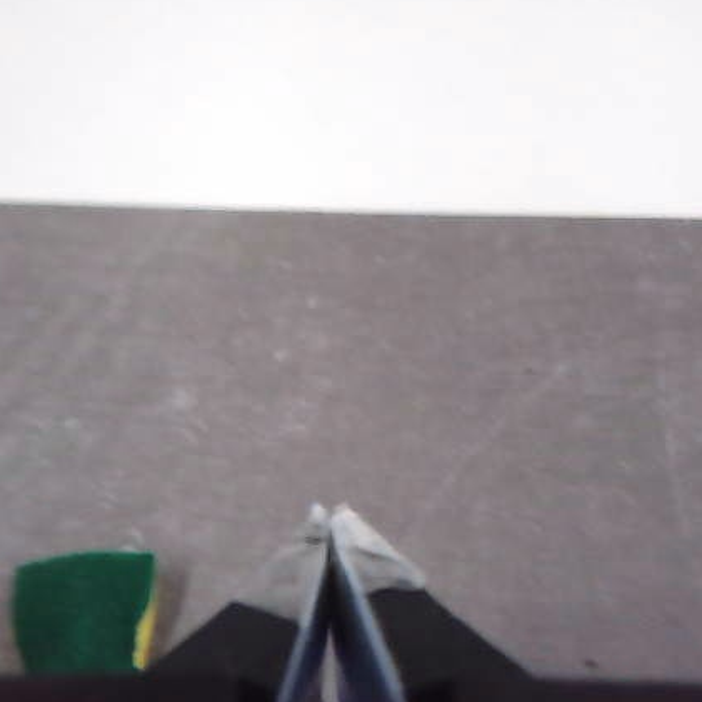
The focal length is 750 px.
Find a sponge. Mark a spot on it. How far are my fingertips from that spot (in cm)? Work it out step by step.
Where the fingertips would meet: pixel (330, 531), depth ≈ 13.4 cm
Sponge: pixel (84, 611), depth ≈ 34.5 cm
Forward = object depth - fingertip depth = 34.5 - 13.4 = 21.1 cm
Right of the fingertips ≈ -11.3 cm
Down from the fingertips ≈ 7.7 cm
Distance = √(forward² + right² + down²) = √(21.1² + (-11.3)² + 7.7²) = 25.1 cm
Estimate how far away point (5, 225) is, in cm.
76.9
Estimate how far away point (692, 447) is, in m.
0.485
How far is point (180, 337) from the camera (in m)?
0.598
